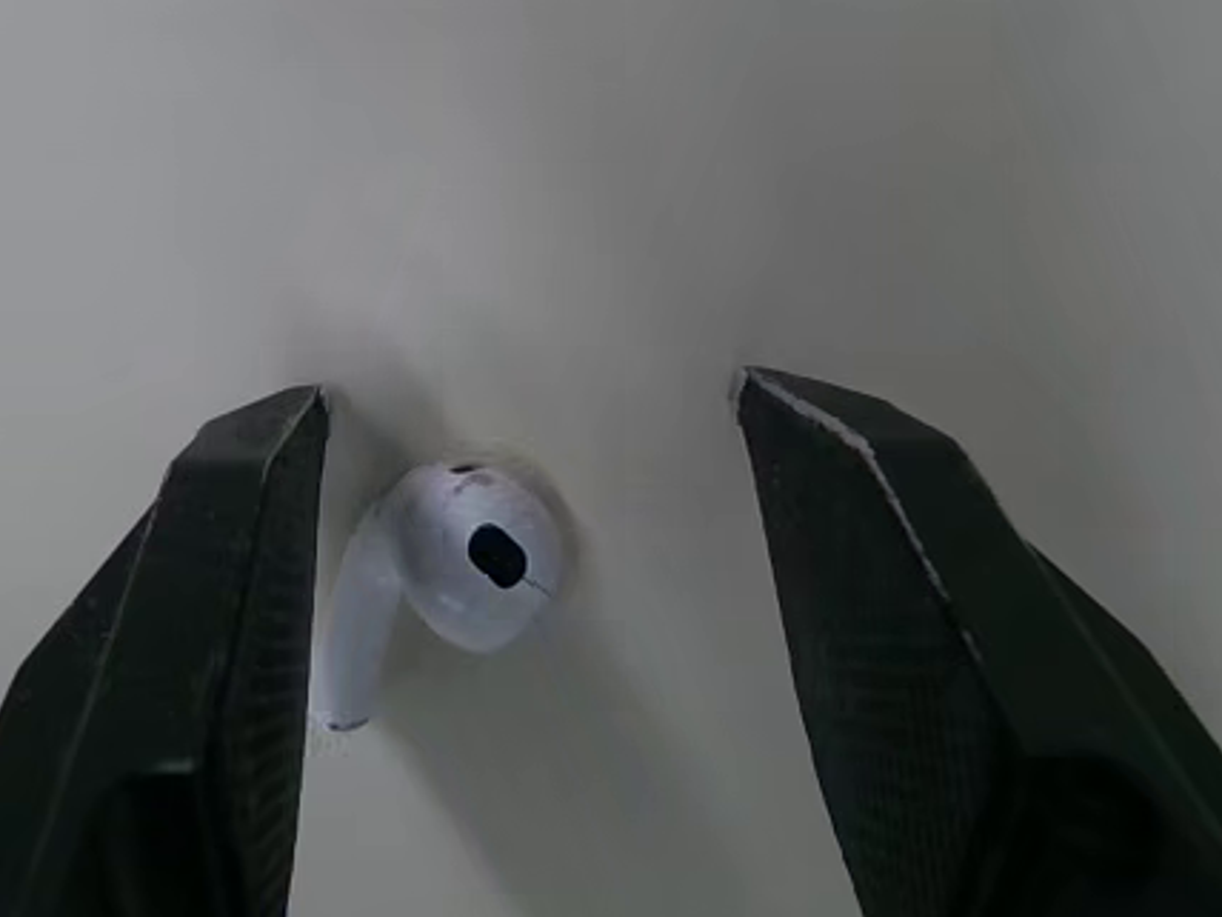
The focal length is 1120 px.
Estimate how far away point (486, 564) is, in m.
0.103
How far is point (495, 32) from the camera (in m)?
0.095
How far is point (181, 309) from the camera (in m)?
0.104
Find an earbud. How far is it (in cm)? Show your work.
Pixel: (455, 564)
Edge pixels: (373, 500), (455, 648)
Size in the image = √((455 − 373)² + (648 − 500)²) = 169 px
True size ≈ 1.6 cm
Depth = focal length × true size ÷ size in the image = 1120 × 1.6 ÷ 169 = 10.6 cm
